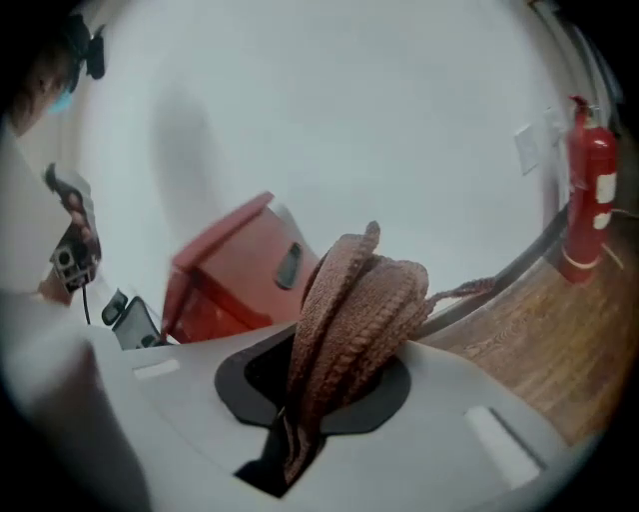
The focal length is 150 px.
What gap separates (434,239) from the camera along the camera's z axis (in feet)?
0.79

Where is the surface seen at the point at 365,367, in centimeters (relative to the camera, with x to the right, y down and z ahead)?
(2.1, 5.3, 5.8)

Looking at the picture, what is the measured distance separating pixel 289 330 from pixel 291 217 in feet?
0.70

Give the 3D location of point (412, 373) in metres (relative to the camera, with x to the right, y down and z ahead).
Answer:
(0.039, 0.050, 0.047)

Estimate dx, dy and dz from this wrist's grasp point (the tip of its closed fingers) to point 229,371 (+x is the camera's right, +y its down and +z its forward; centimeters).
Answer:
(-2.9, -0.6, -6.1)

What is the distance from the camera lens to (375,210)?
0.24m

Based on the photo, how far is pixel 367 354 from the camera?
58 mm

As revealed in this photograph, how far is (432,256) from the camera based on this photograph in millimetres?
256

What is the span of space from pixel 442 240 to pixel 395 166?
164mm

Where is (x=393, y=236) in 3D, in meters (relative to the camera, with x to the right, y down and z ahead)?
(0.133, -0.028, 0.253)

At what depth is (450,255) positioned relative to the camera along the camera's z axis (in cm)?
24.8

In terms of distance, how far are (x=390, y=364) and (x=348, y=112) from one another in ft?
0.96

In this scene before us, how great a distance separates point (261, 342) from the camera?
6.8 cm

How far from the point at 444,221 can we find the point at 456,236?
46mm

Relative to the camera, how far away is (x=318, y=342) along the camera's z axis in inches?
2.65

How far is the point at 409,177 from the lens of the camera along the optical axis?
0.21 meters

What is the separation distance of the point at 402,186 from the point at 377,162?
0.06m

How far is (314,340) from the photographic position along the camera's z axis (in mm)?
67
